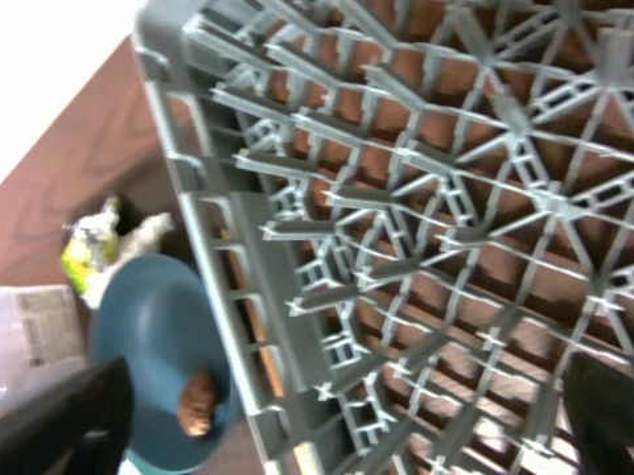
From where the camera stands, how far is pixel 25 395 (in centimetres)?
52.0

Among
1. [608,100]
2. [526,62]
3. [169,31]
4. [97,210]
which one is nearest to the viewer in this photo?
[608,100]

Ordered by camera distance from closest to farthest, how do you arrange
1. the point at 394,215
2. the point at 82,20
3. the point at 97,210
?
the point at 394,215
the point at 82,20
the point at 97,210

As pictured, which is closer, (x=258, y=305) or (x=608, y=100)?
(x=608, y=100)

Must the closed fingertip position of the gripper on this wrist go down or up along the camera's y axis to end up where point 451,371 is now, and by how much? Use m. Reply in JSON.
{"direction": "down", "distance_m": 0.061}

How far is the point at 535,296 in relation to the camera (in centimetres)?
26.4

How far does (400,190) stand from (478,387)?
0.15 m

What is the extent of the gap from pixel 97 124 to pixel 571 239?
0.54 metres

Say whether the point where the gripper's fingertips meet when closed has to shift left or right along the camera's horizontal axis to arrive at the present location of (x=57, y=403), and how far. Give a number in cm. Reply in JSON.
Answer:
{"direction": "left", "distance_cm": 4.9}

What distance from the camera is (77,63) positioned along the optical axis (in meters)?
0.53

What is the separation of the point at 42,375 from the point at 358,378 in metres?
0.41

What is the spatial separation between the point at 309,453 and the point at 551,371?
0.17m

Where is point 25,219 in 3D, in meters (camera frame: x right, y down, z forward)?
(-0.417, -0.026, 0.649)

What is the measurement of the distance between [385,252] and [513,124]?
124 mm

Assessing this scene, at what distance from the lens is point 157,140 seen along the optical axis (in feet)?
1.59

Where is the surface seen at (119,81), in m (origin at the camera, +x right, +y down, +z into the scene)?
(-0.231, -0.185, 0.523)

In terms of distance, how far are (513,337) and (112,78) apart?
52.0 cm

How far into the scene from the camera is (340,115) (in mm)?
345

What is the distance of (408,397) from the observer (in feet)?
1.04

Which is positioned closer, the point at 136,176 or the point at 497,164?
the point at 497,164

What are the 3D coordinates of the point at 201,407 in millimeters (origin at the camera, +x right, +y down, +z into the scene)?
(-108, 160, 414)

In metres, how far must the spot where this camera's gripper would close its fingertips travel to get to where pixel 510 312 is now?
0.20

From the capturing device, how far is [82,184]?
0.57 meters

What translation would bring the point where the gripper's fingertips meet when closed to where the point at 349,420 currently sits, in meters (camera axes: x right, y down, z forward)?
(0.018, 0.109, 0.239)

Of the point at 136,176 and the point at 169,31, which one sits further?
the point at 136,176

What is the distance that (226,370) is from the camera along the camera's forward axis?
422mm

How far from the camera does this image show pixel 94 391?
0.08 m
